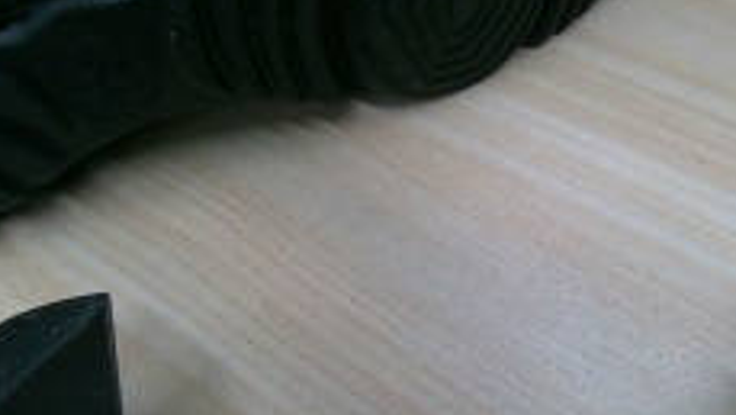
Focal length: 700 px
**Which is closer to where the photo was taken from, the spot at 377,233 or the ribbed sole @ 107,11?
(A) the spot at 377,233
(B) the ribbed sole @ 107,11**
B

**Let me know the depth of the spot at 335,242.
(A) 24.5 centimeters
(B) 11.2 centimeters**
B

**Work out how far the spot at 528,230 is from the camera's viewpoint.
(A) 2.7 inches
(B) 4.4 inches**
B

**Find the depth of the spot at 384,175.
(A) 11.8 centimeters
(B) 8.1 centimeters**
A

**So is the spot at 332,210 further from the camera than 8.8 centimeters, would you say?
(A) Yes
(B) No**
A

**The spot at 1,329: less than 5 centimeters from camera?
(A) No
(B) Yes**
A

